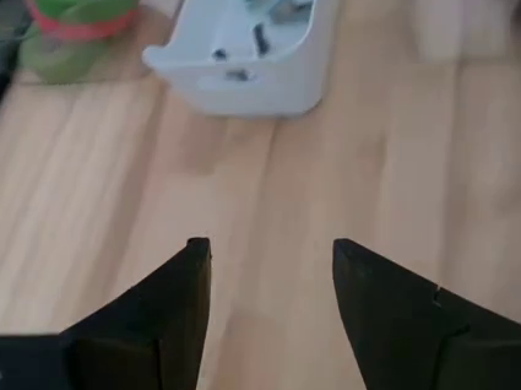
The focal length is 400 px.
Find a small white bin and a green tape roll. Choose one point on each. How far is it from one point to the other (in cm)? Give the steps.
Small white bin: at (277, 88), depth ~ 30.4 cm
Green tape roll: at (57, 59), depth ~ 46.6 cm
Offset in the image plane ~ 25.6 cm
Depth offset = 46.6 - 30.4 = 16.2 cm
Total distance = sqrt(offset in the image plane**2 + depth offset**2) = sqrt(25.6**2 + 16.2**2) = 30.3 cm
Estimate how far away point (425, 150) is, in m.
0.288
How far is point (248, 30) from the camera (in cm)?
40.1
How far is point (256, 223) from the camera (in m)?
0.313
